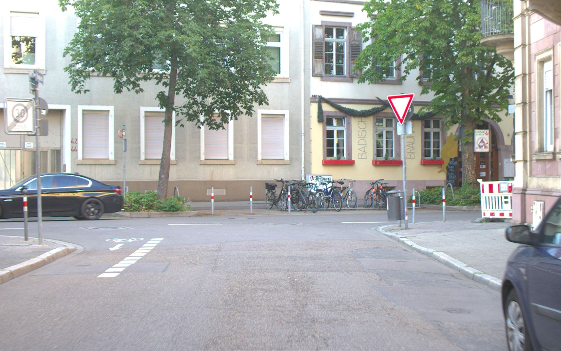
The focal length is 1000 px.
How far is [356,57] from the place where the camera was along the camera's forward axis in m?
43.8

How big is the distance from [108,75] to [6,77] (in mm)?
3908

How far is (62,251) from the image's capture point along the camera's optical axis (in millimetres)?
17664

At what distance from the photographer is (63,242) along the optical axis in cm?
2127

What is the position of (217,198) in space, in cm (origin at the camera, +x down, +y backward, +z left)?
(107, -4105, 251)

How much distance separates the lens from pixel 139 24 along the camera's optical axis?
31.0 metres

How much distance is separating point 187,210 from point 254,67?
5.37 meters

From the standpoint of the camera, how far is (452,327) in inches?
384

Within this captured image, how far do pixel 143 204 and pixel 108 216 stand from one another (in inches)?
144

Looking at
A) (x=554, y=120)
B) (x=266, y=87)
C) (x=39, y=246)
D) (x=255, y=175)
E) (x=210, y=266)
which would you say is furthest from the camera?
(x=255, y=175)

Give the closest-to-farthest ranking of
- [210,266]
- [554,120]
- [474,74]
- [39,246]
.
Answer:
[210,266] → [39,246] → [554,120] → [474,74]

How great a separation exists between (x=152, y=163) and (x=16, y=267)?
25.2 m

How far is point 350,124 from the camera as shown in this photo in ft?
144

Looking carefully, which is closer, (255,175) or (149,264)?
(149,264)

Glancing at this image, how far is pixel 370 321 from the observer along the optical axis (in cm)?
991

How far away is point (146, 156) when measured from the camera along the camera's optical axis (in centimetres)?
3996

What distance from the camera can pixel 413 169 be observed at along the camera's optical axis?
44742 millimetres

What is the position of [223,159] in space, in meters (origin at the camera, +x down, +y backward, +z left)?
(-0.51, -41.21, 2.27)

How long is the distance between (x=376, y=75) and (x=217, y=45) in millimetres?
9141

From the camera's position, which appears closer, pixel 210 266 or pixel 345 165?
pixel 210 266

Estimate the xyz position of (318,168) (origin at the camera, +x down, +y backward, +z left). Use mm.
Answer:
(-125, -42919, -1707)

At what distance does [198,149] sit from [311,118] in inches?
207
